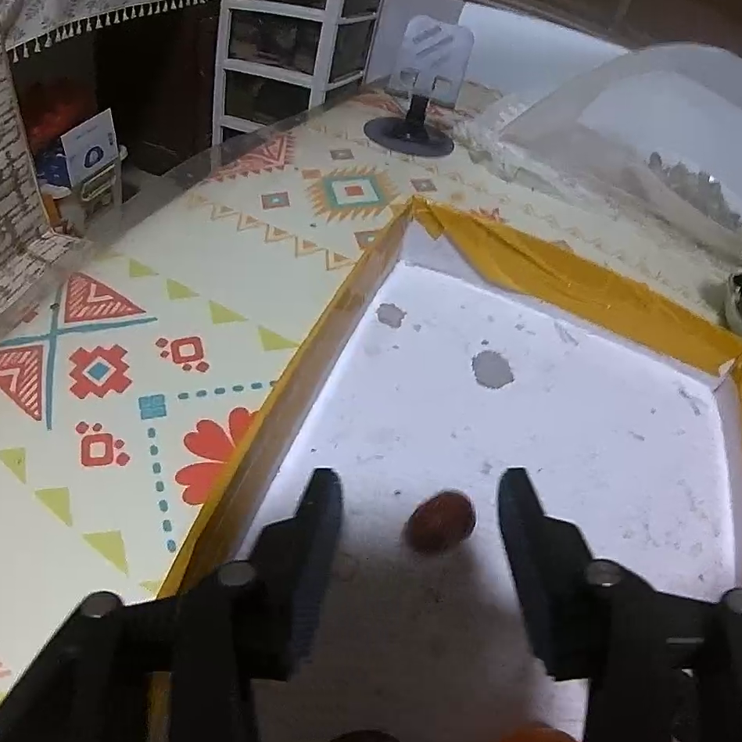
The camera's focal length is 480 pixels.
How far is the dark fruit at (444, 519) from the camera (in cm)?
16.9
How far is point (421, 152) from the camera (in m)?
0.388
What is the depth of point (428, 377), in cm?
22.6
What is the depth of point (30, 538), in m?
0.129
